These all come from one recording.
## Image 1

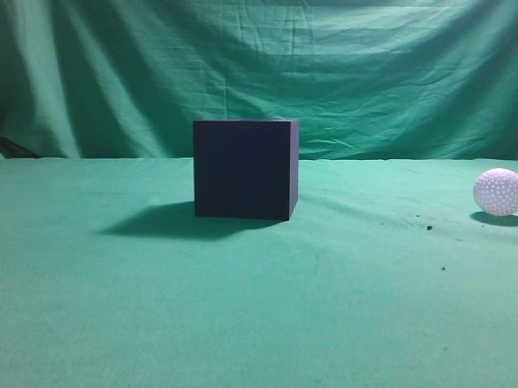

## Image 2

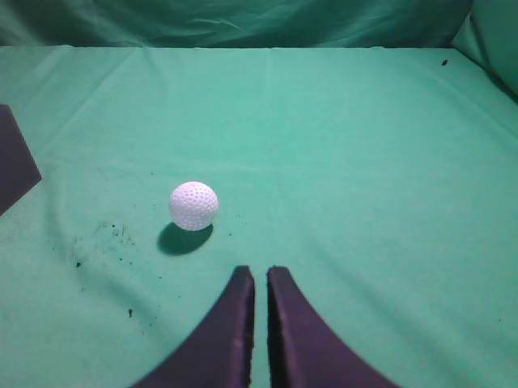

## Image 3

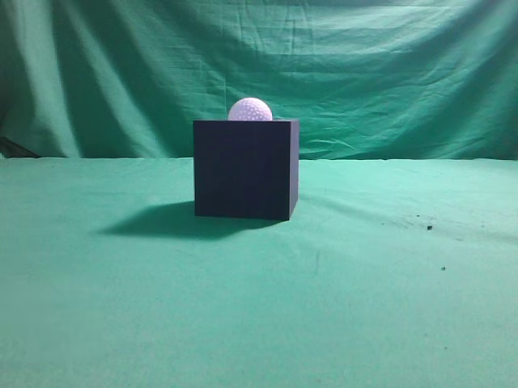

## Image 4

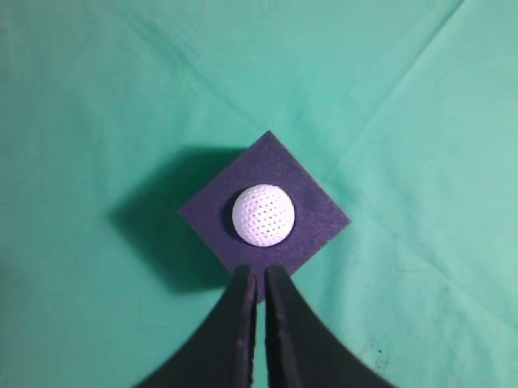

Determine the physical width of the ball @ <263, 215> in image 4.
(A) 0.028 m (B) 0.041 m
B
